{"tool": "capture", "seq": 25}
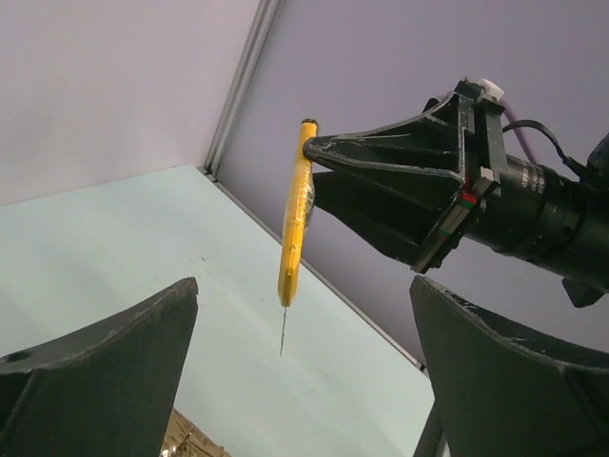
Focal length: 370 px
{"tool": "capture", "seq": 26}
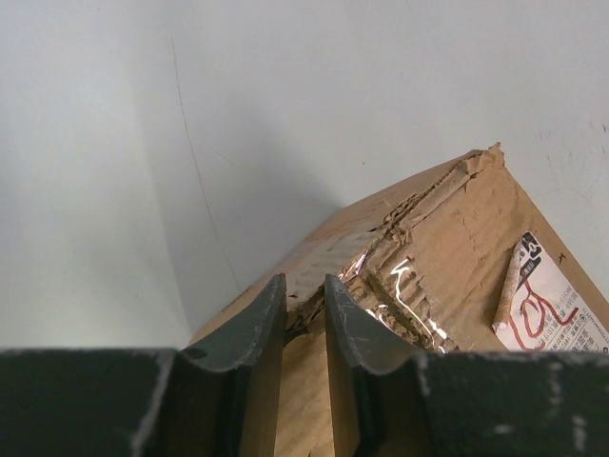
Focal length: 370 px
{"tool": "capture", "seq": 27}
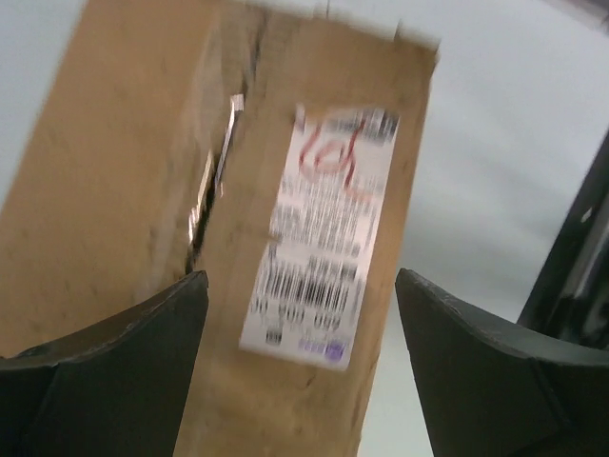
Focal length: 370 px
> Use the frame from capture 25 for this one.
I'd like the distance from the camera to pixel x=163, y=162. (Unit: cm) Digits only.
77.2
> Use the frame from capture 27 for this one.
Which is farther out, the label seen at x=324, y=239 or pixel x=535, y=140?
pixel x=535, y=140
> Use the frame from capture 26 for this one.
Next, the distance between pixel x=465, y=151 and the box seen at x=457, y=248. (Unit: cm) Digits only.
27.4
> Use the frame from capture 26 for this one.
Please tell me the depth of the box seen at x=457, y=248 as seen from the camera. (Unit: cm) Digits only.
16.8
